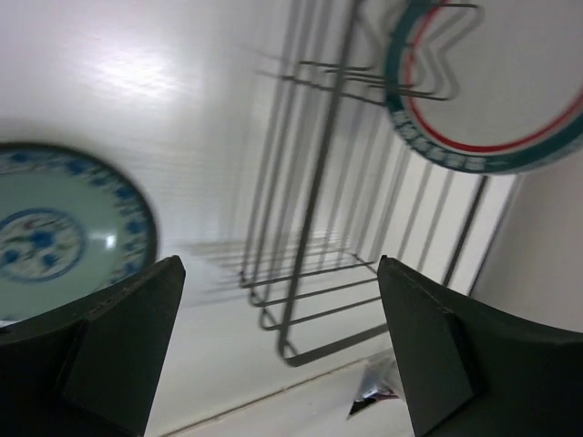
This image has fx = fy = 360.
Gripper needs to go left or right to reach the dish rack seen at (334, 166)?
right
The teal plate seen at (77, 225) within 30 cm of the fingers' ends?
Yep.
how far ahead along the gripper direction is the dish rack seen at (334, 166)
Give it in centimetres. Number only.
21.0
